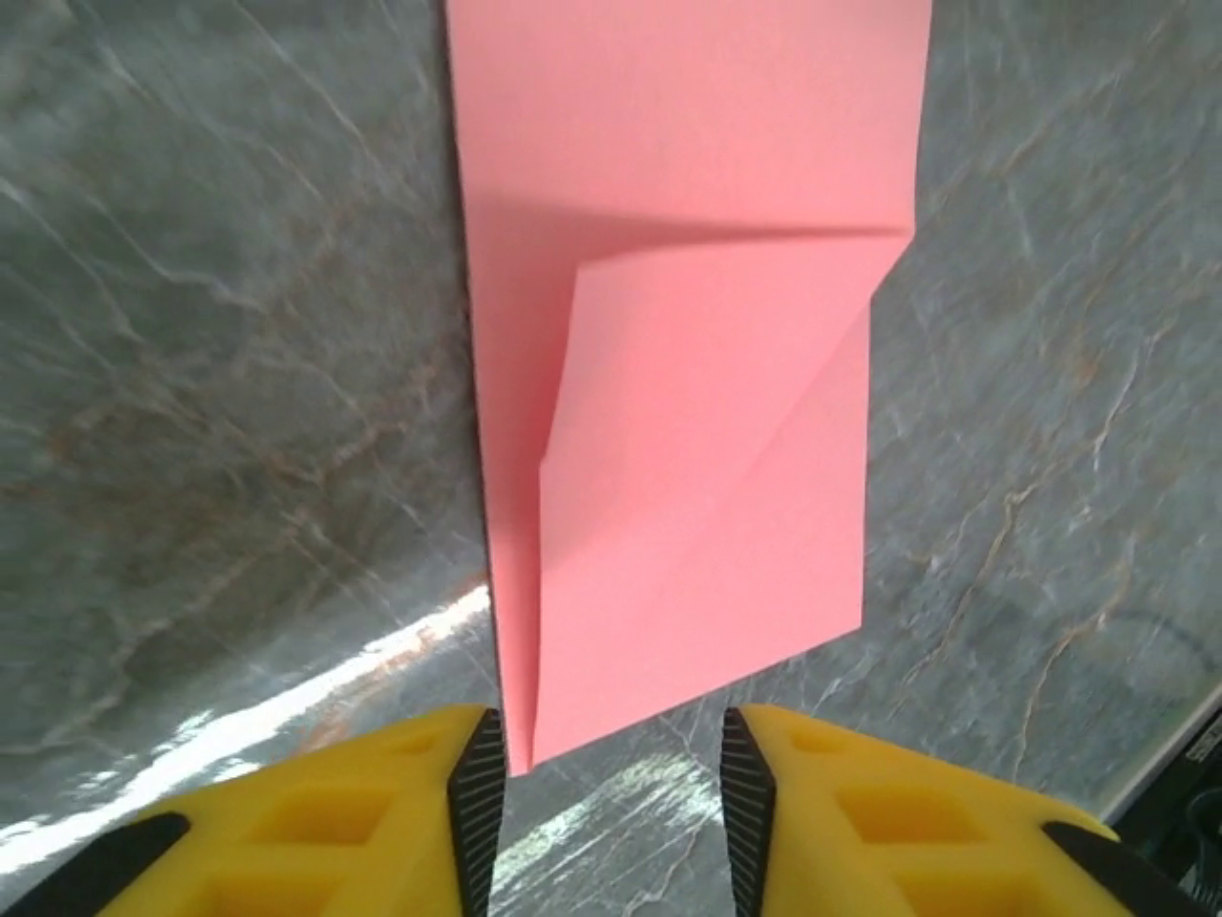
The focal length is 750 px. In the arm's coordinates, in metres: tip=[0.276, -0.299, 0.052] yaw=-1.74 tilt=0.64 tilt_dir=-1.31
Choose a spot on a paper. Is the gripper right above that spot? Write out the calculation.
Paper: at (690, 170)
Spot straight below the gripper: (477, 628)
Offset right in the picture ≈ 0.044 m
Offset up in the picture ≈ 0.076 m
Picture right, in the arm's axes = (cos(yaw), sin(yaw)) = (cos(-1.74), sin(-1.74)) = (-0.168, -0.986)
Picture up, in the arm's axes = (-sin(yaw), cos(yaw)) = (0.986, -0.168)
Move = offset right × picture right + offset up × picture up = 0.044 × (-0.168, -0.986) + 0.076 × (0.986, -0.168) = (0.068, -0.056) m
Target = tip + move = (0.276, -0.299) + (0.068, -0.056) = (0.344, -0.355) m
Length of the move = √(0.068² + (-0.056)²) = 0.088 m
Lined up (within 0.02 m)? 0.088 ≥ 0.02, so no
